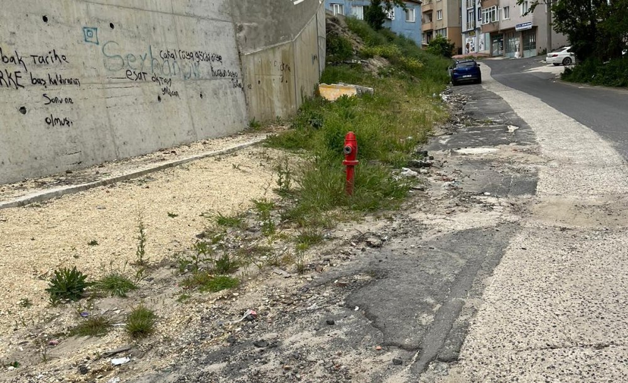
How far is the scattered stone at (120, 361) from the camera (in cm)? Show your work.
Endpoints: (111, 362), (130, 359)
Real span ≈ 13.2 cm
Span in the image = √((130 − 111)² + (362 − 359)²) = 19 px
Focal length ≈ 510 px
Depth = focal length × real span ÷ span in the image = 510 × 13.2 ÷ 19 = 354.3 cm
